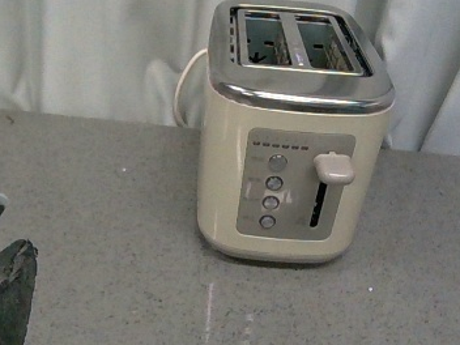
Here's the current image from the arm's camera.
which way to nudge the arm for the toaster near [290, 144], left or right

Right, I think.

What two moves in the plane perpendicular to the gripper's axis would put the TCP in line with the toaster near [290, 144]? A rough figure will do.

Shift 0.06 m to the right and 0.12 m down.

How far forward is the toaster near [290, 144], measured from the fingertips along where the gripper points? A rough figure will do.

The toaster near [290, 144]: 0.28 m.

